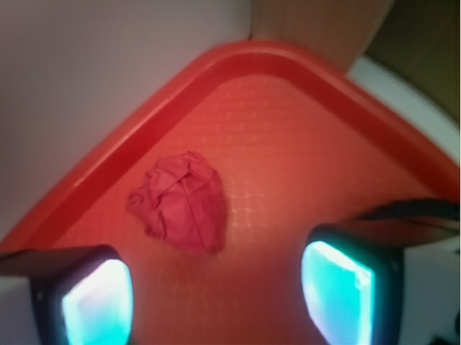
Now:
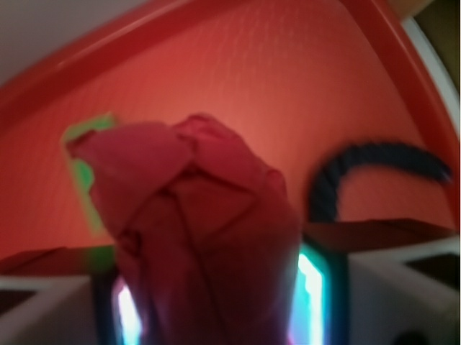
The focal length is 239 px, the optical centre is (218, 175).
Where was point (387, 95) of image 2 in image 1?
[363, 151]
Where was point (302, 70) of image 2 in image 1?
[263, 159]
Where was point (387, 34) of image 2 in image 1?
[338, 91]
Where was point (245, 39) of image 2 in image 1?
[197, 149]
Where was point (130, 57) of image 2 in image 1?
[89, 205]
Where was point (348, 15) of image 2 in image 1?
[292, 85]
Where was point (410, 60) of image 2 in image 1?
[373, 109]
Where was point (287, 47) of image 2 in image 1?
[240, 142]
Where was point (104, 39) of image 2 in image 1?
[57, 199]
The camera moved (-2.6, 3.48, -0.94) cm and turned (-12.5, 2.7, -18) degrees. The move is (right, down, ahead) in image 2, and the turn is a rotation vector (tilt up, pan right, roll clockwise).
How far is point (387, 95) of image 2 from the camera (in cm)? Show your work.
Same point in image 1: (363, 151)
Lens distortion: too large to triangulate
Estimated depth ≈ 14.9 cm
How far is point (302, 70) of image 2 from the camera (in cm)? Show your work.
Same point in image 1: (263, 159)
Lens distortion: small
Without the rotation = (263, 159) rotated by (12.5, -2.7, 18) degrees = (264, 120)
Parallax in y = 120 - 70 = 50 px
Pixels from centre = 120 - 175 = -55 px
Depth = (focal length * move down - pixels from centre * move ahead) / parallax = (239 * 3.48 - (-55) * (-0.94)) / 50 = (831.72 - 51.7) / 50 = 780.02 / 50 = 15.6 cm
